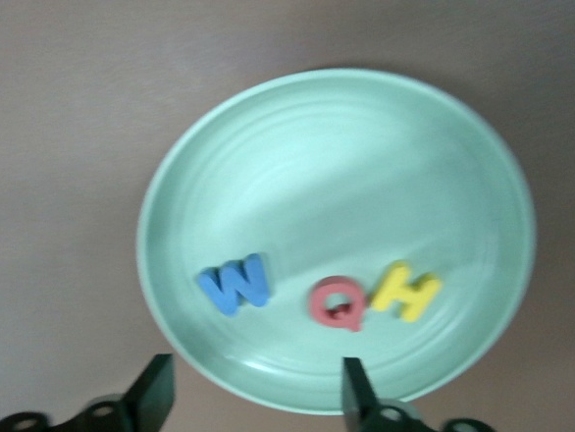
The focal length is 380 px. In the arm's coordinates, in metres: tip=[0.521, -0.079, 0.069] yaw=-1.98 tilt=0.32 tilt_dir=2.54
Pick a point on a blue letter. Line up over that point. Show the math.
Blue letter: at (235, 282)
Where the gripper would land: (271, 300)
Gap right in the image ≈ -0.019 m
Gap up in the image ≈ 0.014 m
Image right, in the arm's axes = (cos(yaw), sin(yaw)) = (cos(-1.98), sin(-1.98)) = (-0.398, -0.917)
Image up, in the arm's axes = (-sin(yaw), cos(yaw)) = (0.917, -0.398)
Move = gap right * image right + gap up * image up = -0.019 * (-0.398, -0.917) + 0.014 * (0.917, -0.398) = (0.020, 0.012) m
New position = tip + move = (0.521, -0.079) + (0.020, 0.012) = (0.541, -0.067) m
Length of the move = sqrt(0.020^2 + 0.012^2) = 0.023 m
Already lined up (within 0.02 m)? 0.023 >= 0.02, so no
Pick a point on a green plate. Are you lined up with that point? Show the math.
Green plate: at (347, 172)
Where the gripper would land: (271, 300)
Gap right in the image ≈ 0.041 m
Gap up in the image ≈ 0.077 m
Image right, in the arm's axes = (cos(yaw), sin(yaw)) = (cos(-1.98), sin(-1.98)) = (-0.398, -0.917)
Image up, in the arm's axes = (-sin(yaw), cos(yaw)) = (0.917, -0.398)
Move = gap right * image right + gap up * image up = 0.041 * (-0.398, -0.917) + 0.077 * (0.917, -0.398) = (0.054, -0.068) m
New position = tip + move = (0.521, -0.079) + (0.054, -0.068) = (0.575, -0.147) m
Length of the move = sqrt(0.054^2 + (-0.068)^2) = 0.087 m
Lined up (within 0.02 m)? 0.087 >= 0.02, so no
